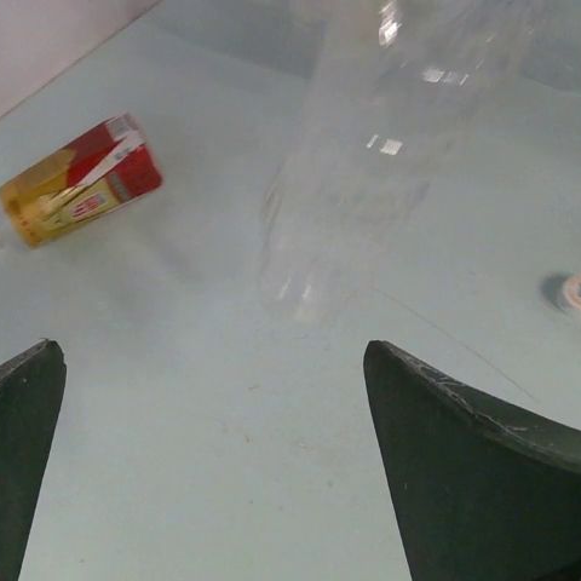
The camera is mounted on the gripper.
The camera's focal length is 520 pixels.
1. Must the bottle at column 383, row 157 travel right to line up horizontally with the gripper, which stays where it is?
no
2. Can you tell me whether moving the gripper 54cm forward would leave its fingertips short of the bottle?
no
